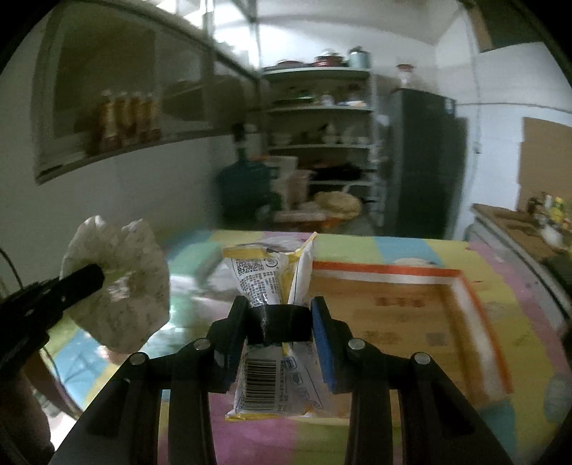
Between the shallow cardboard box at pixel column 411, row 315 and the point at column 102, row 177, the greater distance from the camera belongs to the point at column 102, row 177.
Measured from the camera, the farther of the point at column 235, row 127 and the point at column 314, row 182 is the point at column 314, row 182.
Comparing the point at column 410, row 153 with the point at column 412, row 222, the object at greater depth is the point at column 412, row 222.
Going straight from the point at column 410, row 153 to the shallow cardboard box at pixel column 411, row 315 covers 1.73 metres.
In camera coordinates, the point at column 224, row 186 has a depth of 1.05 metres.
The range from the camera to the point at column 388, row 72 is 1.55 metres.
